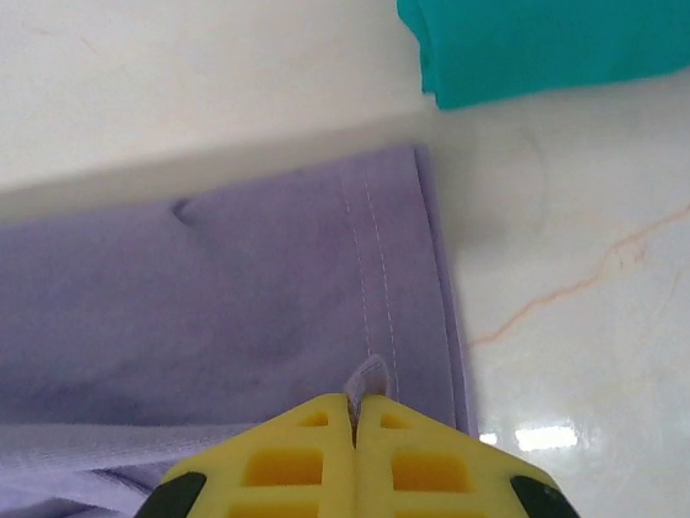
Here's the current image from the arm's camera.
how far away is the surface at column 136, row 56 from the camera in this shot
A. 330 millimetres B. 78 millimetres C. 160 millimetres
C
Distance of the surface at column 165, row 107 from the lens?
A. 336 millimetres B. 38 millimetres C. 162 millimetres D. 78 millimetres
C
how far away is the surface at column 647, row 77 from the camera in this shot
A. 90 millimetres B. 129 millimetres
B
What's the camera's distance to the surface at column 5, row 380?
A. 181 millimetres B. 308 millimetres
A
